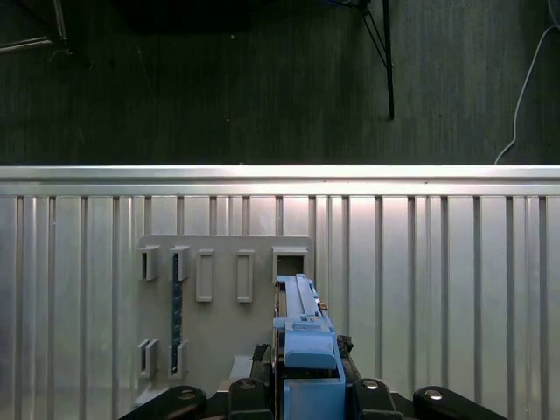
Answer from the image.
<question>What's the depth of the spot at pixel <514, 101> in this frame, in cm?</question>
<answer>roughly 124.2 cm</answer>
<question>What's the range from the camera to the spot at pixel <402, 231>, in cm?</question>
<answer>roughly 41.4 cm</answer>
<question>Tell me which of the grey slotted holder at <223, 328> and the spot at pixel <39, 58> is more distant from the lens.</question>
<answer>the spot at pixel <39, 58></answer>
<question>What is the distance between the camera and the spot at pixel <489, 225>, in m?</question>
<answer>roughly 0.412 m</answer>
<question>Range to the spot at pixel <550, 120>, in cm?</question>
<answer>roughly 123.7 cm</answer>
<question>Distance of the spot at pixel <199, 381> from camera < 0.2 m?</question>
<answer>nope</answer>
